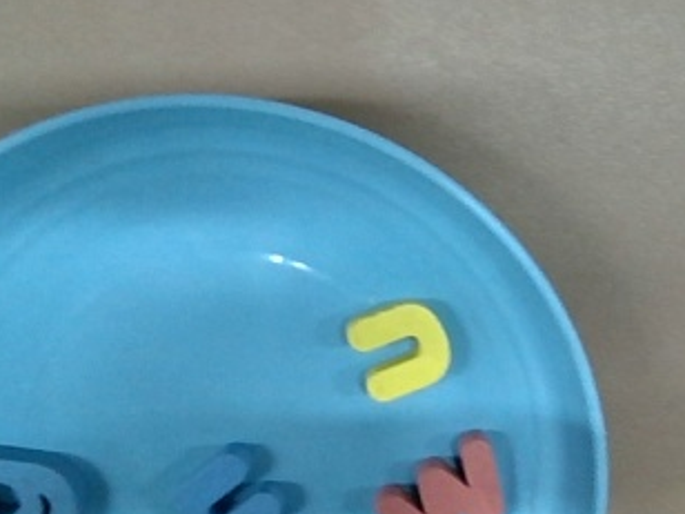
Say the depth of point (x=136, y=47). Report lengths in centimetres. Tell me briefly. 22.6 cm.
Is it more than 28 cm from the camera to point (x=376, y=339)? no
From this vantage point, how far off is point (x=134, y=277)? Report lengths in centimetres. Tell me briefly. About 23.0 cm.
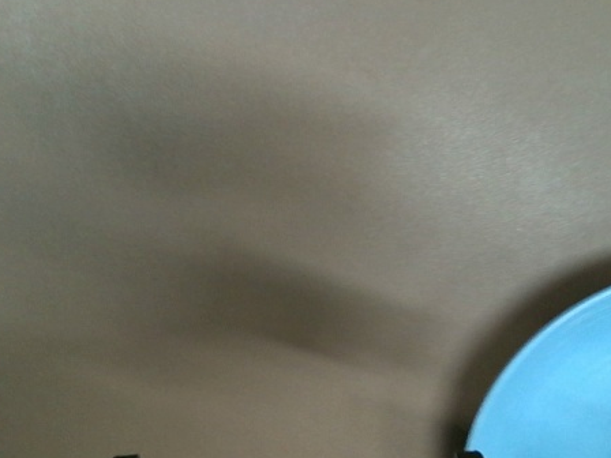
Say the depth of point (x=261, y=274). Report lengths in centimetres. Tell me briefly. 23.9 cm.
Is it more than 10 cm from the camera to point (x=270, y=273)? yes
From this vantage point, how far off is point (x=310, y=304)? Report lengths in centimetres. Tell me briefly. About 23.8 cm.
